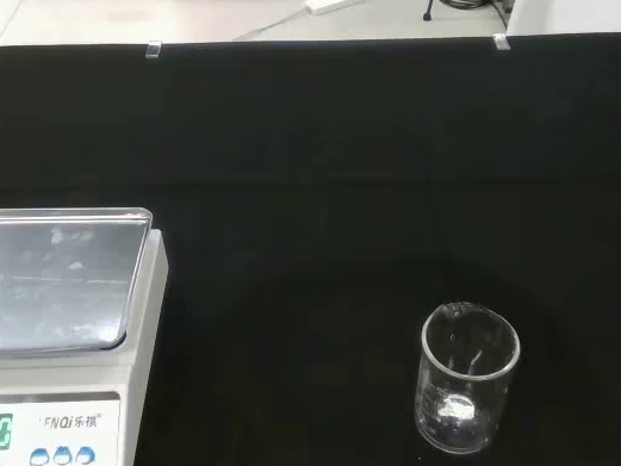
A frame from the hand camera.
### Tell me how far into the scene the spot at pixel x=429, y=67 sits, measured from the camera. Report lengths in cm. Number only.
81.3

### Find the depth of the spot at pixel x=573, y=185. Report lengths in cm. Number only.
79.3

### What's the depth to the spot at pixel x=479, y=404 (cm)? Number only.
52.0

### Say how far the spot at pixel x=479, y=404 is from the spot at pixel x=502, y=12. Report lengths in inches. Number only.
85.2

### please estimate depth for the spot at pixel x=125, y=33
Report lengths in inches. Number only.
93.7

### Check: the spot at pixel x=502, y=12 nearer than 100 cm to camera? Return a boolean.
false

